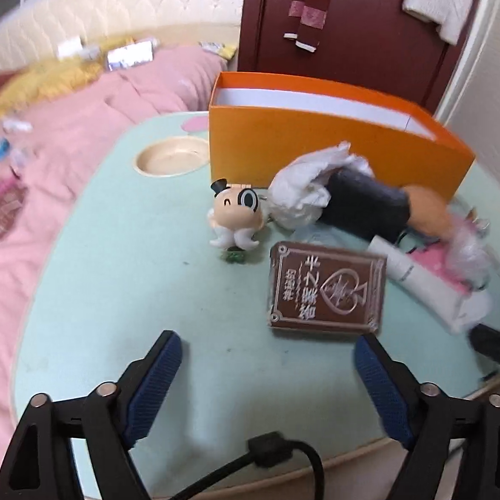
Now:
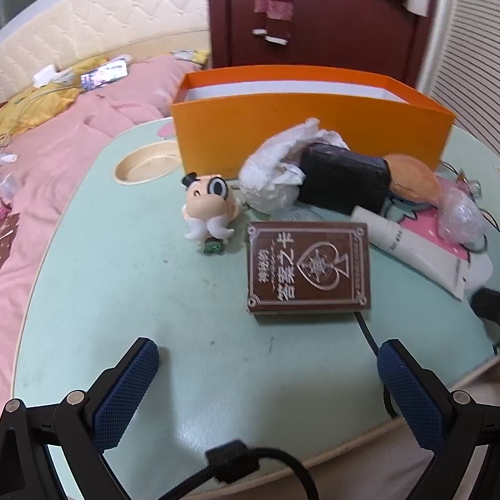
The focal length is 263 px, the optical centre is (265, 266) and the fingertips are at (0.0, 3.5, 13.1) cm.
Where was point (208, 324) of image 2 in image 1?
[226, 331]
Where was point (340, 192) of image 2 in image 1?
[360, 218]
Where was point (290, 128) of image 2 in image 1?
[323, 149]
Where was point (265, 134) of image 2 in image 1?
[297, 151]
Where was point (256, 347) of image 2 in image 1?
[270, 359]
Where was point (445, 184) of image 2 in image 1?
[456, 222]
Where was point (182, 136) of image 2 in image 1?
[214, 139]
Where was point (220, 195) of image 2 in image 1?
[250, 207]
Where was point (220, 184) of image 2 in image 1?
[251, 196]
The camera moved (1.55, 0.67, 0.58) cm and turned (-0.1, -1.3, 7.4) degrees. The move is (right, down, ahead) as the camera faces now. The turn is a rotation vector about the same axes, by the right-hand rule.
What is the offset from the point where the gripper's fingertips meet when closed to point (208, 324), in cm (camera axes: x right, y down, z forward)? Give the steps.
Same point in image 1: (226, 331)
Lens distortion: small
Corrected for the turn = (226, 331) rotated by (0.1, 1.3, -7.4) degrees = (241, 334)
Shift in x = 241 - 208 = 33 px
Pixels from centre = 241 - 265 = -24 px
Depth = (focal length * move right - pixels from centre * move ahead) / shift = (263 * 1.55 - (-24) * 0.58) / 33 = (407.65 - (-13.92)) / 33 = 421.57 / 33 = 12.8 cm
Right of the camera = (x - centre x) * depth / focal length = (208 - 265) * 12.8 / 263 = -2.8 cm
Down from the camera = (y - centre y) * depth / focal length = (324 - 266) * 12.8 / 263 = 2.8 cm
From the fingertips = (right, down, depth) - fingertips = (-2.8, 2.8, 12.8) - (0.0, 3.5, 13.1) = (-2.8, -0.7, -0.3) cm
Would the fingertips close on that exact spot? maybe
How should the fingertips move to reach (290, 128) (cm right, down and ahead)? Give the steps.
Same point in image 1: (323, 149)
Lens distortion: large, but it mostly cancels out here
Corrected for the turn = (323, 149) rotated by (0.1, 1.3, -7.4) degrees = (314, 141)
Shift in x = 314 - 290 = 24 px
Pixels from centre = 314 - 265 = 49 px
Depth = (focal length * move right - pixels from centre * move ahead) / shift = (263 * 1.55 - 49 * 0.58) / 24 = (407.65 - 28.42) / 24 = 379.23 / 24 = 15.8 cm
Right of the camera ~ 1.7 cm
Down from the camera ~ -9.3 cm
From the fingertips = (right, down, depth) - fingertips = (1.7, -9.3, 15.8) - (0.0, 3.5, 13.1) = (1.7, -12.8, 2.7) cm
Would the fingertips close on that exact spot? no
